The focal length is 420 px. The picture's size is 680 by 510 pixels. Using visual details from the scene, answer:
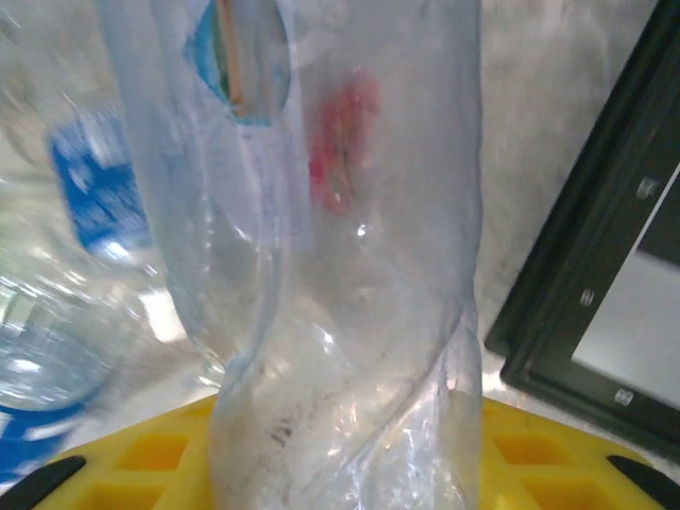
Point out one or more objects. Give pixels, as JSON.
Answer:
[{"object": "clear bottle", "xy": [351, 276]}]

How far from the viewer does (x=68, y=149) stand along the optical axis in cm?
14.4

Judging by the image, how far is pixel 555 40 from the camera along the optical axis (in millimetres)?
168

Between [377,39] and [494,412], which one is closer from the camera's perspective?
[494,412]

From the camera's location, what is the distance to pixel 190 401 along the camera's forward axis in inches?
8.23

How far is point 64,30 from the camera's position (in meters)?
0.208

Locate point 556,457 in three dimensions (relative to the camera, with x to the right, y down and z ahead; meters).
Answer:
(0.036, 0.034, 0.069)

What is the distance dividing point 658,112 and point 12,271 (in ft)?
0.961

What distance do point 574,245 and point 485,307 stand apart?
50mm

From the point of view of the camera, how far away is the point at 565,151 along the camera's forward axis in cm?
17.0

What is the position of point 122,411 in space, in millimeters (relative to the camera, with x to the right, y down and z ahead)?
(-116, 83, 218)

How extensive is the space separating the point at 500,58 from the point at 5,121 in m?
0.251

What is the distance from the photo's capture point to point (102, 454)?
0.065 meters

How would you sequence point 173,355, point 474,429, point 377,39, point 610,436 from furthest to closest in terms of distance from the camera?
1. point 173,355
2. point 610,436
3. point 377,39
4. point 474,429

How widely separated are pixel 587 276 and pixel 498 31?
0.107 metres

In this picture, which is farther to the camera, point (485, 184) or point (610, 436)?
point (485, 184)

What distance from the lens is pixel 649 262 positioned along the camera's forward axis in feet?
0.443

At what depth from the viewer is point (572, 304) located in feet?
0.466
